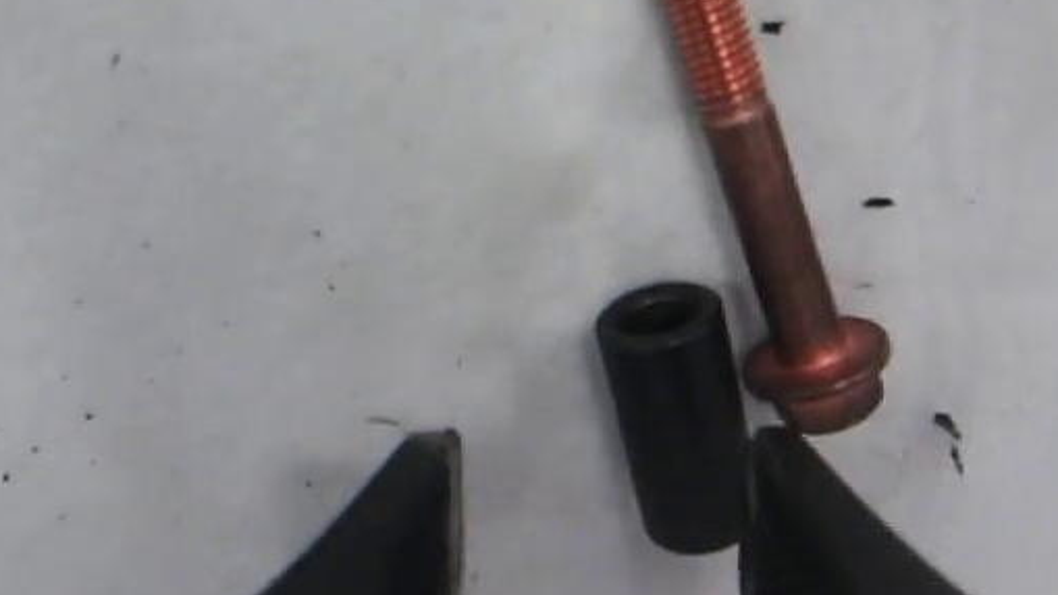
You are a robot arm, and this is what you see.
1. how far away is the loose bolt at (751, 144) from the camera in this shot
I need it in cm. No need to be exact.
about 13 centimeters
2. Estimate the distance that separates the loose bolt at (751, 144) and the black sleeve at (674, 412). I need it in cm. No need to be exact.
about 4 centimeters
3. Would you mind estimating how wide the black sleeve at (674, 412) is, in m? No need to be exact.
about 0.02 meters
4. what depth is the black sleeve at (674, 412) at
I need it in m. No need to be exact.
about 0.14 meters
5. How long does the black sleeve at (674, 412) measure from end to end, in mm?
about 40 millimeters
